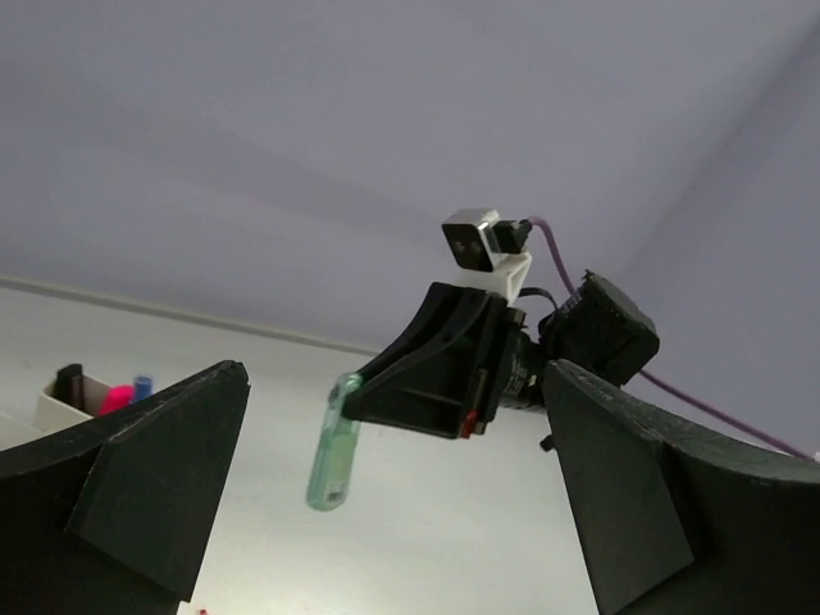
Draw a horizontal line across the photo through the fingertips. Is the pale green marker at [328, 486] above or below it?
Below.
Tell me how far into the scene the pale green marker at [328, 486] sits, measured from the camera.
Approximately 11.3 inches.
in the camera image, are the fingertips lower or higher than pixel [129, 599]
Higher.
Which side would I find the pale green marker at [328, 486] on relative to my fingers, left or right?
Left.
